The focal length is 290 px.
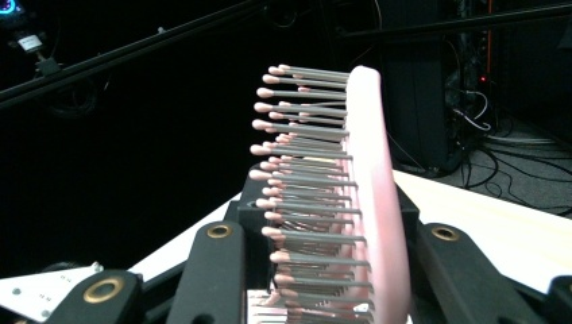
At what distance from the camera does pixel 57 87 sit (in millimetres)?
802

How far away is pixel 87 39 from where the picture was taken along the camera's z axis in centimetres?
85.8

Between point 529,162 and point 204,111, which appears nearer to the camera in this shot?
point 204,111

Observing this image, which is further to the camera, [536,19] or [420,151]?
[420,151]

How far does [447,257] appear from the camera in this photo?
2.45 inches

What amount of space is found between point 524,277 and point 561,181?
1234 millimetres

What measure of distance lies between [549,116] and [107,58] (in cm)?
183.0

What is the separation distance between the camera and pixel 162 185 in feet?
3.489

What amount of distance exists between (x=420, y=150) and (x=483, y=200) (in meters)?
1.035

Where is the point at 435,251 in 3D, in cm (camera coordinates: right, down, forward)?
(3.3, 2.0, 6.4)

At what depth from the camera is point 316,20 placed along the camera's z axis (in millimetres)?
1194

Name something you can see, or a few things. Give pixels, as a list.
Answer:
- pink hairbrush (351, 203)

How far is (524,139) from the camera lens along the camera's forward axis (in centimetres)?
143.3

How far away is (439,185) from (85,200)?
1.006m

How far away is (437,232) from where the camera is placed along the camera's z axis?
7.2cm

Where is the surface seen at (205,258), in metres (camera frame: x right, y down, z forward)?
(-0.017, 0.020, 0.062)

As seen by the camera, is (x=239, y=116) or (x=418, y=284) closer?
(x=418, y=284)

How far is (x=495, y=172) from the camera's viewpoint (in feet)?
4.367
